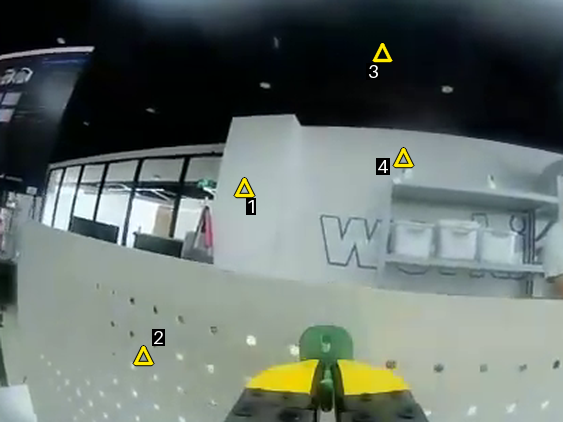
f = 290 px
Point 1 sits 2.85 metres from the camera.
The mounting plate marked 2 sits 0.18 metres from the camera.
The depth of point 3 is 1.91 metres.
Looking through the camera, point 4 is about 2.56 metres away.
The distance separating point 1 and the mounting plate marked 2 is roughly 2.70 metres.
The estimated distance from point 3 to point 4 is 1.06 metres.
